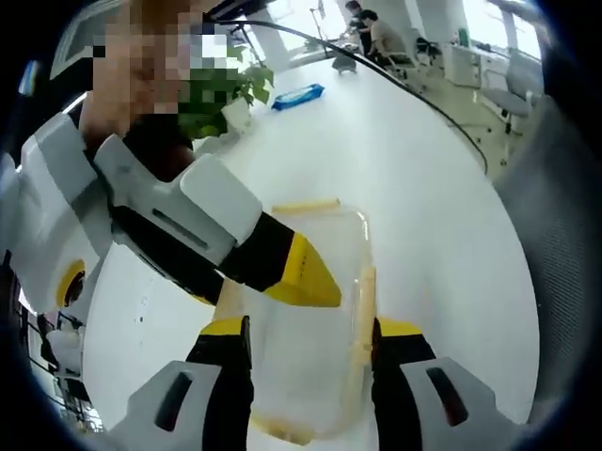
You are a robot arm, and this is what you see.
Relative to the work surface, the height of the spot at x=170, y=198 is 16.8 cm.
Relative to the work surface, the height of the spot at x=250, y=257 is 13.0 cm.
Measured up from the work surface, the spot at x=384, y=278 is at 0.0 cm.
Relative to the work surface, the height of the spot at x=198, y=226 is 15.3 cm.
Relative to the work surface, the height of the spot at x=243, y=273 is 12.5 cm.
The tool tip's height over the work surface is 6.8 cm.
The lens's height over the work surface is 19.0 cm.
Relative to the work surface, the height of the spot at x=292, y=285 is 11.4 cm.
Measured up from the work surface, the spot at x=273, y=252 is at 12.5 cm.
